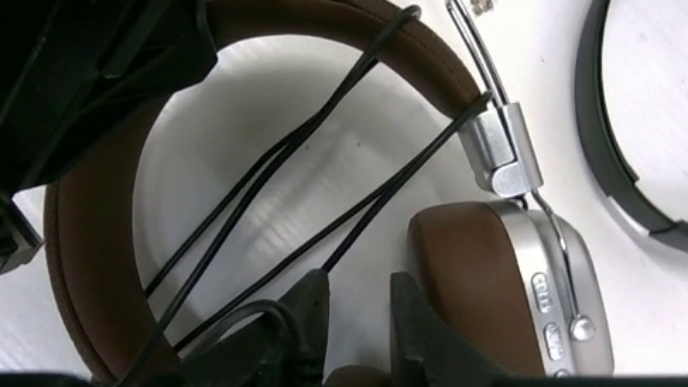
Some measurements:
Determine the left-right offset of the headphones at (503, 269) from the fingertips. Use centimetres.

3.7cm to the right

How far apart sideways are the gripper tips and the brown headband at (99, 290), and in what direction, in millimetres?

73mm to the left

